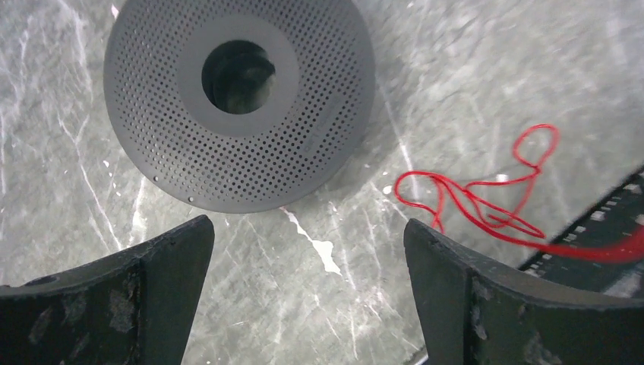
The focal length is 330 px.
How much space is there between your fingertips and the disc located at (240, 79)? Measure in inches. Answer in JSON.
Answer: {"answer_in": 8.0}
